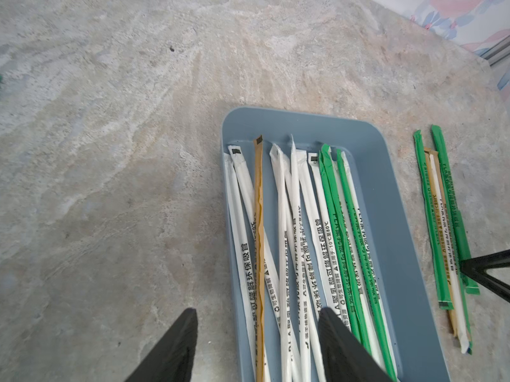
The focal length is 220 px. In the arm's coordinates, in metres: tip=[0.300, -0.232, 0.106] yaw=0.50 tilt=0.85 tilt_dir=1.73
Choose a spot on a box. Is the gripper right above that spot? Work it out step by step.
Box: pixel (373, 206)
Where the gripper would land: (221, 294)
Gap right in the image ≈ 0.167 m
Gap up in the image ≈ 0.082 m
Image right, in the arm's axes = (cos(yaw), sin(yaw)) = (cos(0.50), sin(0.50)) = (0.878, 0.479)
Image up, in the arm's axes = (-sin(yaw), cos(yaw)) = (-0.479, 0.878)
Move = gap right * image right + gap up * image up = 0.167 * (0.878, 0.479) + 0.082 * (-0.479, 0.878) = (0.107, 0.152) m
Target = tip + move = (0.300, -0.232) + (0.107, 0.152) = (0.407, -0.080) m
Distance to move = sqrt(0.107^2 + 0.152^2) = 0.186 m
Lined up (within 0.02 m)? 0.186 >= 0.02, so no
